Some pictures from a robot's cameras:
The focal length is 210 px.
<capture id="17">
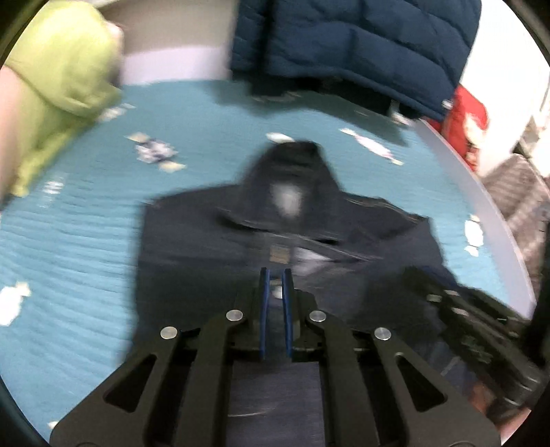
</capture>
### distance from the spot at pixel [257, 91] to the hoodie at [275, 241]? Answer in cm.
Estimated: 42.7 cm.

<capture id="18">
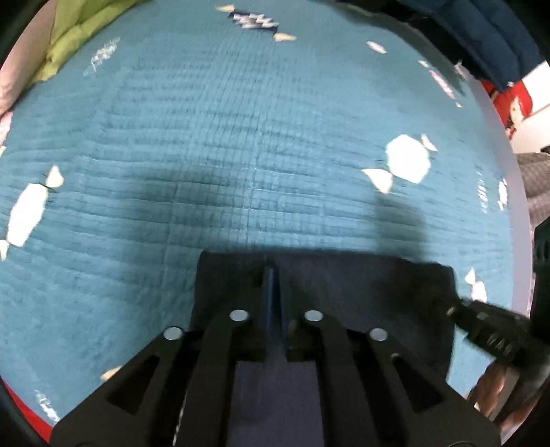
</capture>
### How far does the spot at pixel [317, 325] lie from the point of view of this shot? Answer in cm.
It's 7.2 cm away.

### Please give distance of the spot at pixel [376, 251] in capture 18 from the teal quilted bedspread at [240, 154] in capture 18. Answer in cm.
16.5 cm

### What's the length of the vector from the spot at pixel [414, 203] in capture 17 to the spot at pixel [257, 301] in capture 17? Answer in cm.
Roughly 44.4 cm in a straight line.

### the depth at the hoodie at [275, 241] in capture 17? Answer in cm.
Maybe 24.9 cm.

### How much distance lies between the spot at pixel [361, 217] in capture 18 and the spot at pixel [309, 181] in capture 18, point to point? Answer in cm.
The distance is about 6.6 cm.

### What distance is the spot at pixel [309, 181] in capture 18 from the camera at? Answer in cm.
Approximately 19.6 cm.

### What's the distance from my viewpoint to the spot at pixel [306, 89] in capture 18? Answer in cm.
Close to 21.9 cm.

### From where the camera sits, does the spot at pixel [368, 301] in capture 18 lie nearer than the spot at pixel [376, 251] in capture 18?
yes

